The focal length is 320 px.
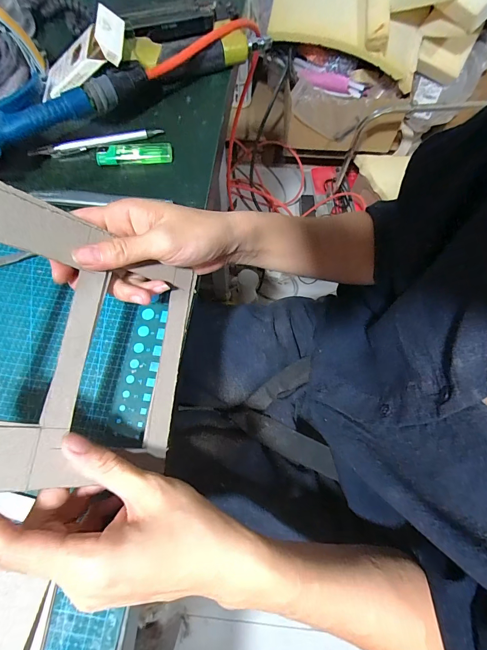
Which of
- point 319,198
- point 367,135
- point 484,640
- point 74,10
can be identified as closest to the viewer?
point 484,640

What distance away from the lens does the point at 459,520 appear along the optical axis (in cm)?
19.7

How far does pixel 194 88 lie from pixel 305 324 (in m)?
0.32

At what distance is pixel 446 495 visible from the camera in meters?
0.21

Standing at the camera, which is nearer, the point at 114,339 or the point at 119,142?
the point at 114,339

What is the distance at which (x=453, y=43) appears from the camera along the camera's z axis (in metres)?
0.91

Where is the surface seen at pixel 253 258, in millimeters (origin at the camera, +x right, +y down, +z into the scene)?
(9, -63, 298)

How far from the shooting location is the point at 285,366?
1.376 ft

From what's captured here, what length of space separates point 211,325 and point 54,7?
1.535ft

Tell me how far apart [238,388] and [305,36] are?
1.02m

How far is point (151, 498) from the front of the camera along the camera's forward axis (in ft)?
0.62

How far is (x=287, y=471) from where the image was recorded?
0.35 m

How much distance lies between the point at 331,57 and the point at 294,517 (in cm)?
112.1

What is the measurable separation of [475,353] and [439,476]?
0.09 m

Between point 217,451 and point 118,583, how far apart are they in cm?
20.4

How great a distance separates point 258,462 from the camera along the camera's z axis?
365 millimetres

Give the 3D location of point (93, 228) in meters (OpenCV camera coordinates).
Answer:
(-0.106, -0.068, 0.224)

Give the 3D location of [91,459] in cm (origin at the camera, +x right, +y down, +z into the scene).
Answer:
(-9.1, 8.1, 19.0)

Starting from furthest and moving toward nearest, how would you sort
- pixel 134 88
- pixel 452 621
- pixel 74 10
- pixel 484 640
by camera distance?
pixel 74 10 → pixel 134 88 → pixel 452 621 → pixel 484 640

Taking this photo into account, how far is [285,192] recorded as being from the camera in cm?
135.5

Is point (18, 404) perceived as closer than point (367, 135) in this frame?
Yes

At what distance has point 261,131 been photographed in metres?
1.13

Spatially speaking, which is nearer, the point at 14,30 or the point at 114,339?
the point at 114,339
